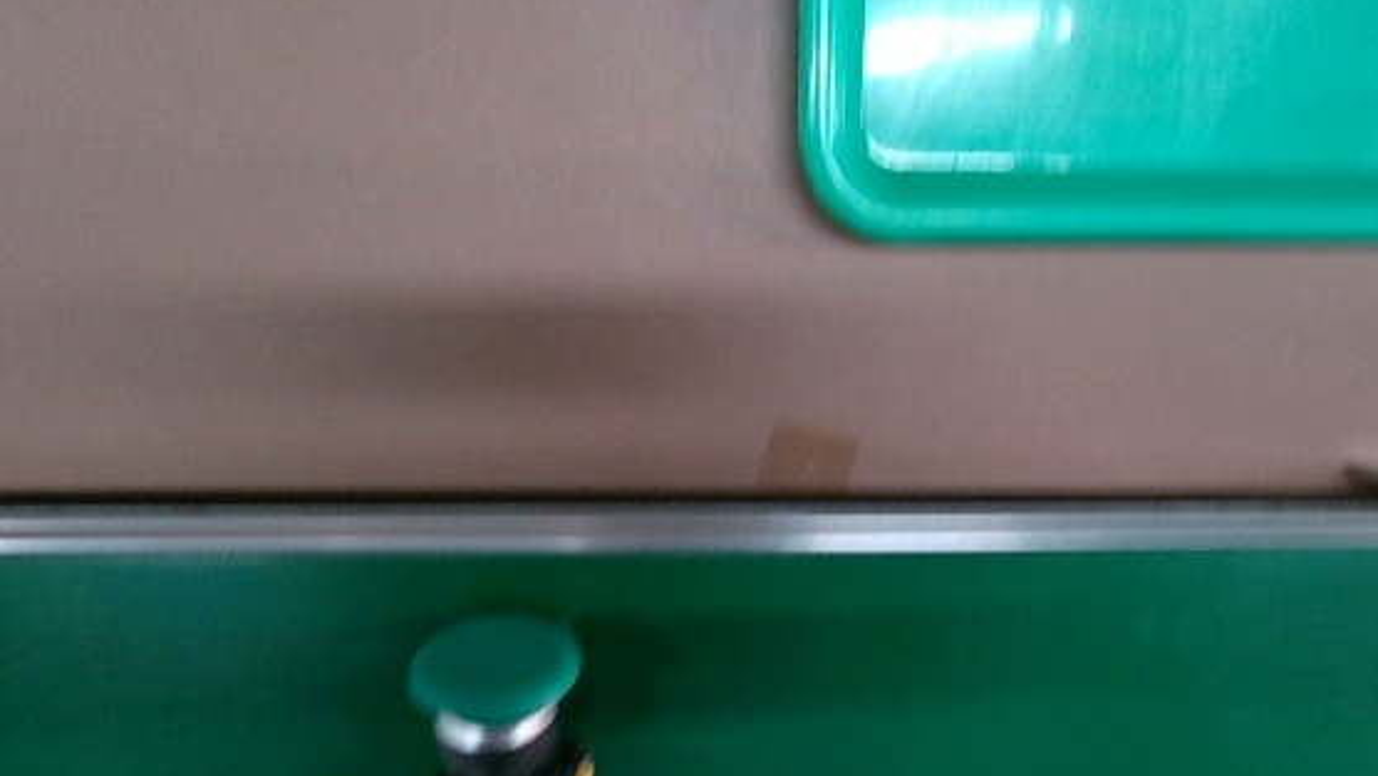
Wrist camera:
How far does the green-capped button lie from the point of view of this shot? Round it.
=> approximately 24 centimeters
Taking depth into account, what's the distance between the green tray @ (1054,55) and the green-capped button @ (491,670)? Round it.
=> approximately 24 centimeters
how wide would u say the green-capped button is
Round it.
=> approximately 3 centimeters
